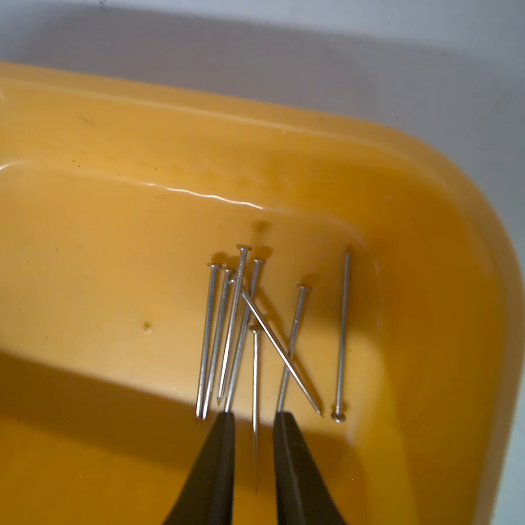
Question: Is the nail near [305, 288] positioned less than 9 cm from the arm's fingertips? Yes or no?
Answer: Yes

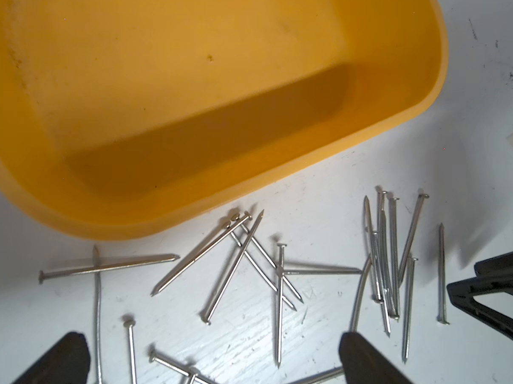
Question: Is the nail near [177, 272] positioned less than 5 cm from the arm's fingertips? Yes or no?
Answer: No

